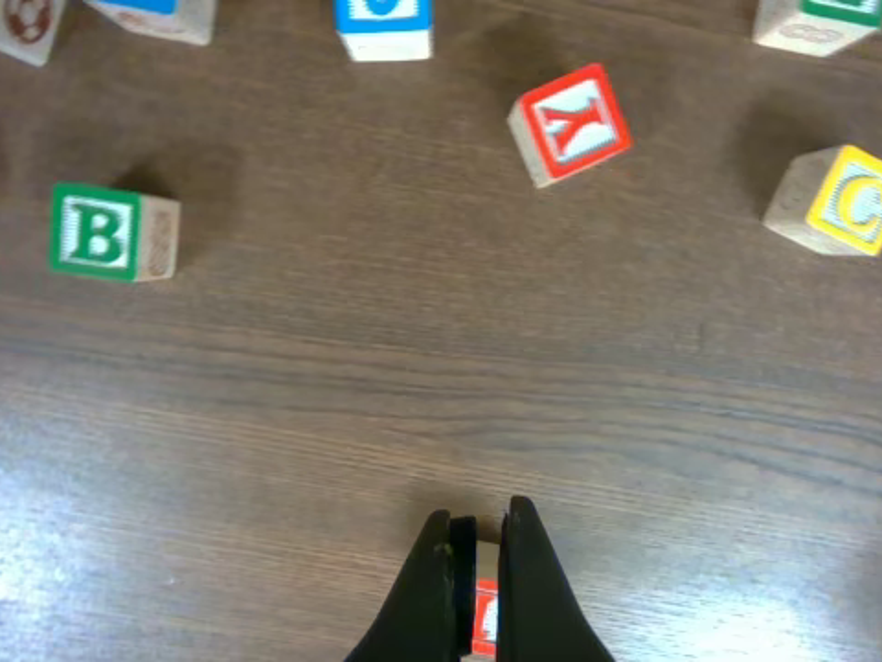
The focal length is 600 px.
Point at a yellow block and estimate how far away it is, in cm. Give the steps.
Location: (866, 190)
Endpoints: (841, 242), (881, 161)
Span in the image = √((881 − 841)² + (242 − 161)²) = 90 px
Actual span ≈ 3.0 cm
Distance from the camera = focal length × actual span ÷ span in the image = 600 × 3.0 ÷ 90 = 20.0 cm
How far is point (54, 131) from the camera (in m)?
0.225
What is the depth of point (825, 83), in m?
0.230
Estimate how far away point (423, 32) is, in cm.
19.6
